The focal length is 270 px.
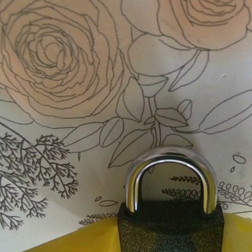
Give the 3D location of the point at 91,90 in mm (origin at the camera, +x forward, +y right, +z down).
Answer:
(76, -9, -10)

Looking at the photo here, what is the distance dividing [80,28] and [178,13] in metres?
0.024

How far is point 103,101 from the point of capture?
77 mm

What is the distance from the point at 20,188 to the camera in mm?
94

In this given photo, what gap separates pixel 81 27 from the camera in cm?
6.9

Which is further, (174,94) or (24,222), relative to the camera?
(24,222)

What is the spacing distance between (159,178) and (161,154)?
0.44 inches

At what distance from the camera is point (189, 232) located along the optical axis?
0.078m

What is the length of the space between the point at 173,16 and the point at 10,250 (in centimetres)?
10.1

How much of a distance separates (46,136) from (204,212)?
0.173ft

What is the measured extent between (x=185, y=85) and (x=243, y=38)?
0.060 feet

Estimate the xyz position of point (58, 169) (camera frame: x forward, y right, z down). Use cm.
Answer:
(8.9, -2.1, 1.3)

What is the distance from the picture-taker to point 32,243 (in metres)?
0.105

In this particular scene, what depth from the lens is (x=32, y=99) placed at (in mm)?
80

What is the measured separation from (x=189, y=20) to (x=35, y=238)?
0.090 m

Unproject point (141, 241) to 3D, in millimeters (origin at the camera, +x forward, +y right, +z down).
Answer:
(82, 5, 35)

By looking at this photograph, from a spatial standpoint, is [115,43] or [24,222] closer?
[115,43]

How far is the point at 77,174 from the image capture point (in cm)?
8.8

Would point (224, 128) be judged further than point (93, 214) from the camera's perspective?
No

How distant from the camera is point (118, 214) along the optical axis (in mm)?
86

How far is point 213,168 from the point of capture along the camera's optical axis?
0.080m
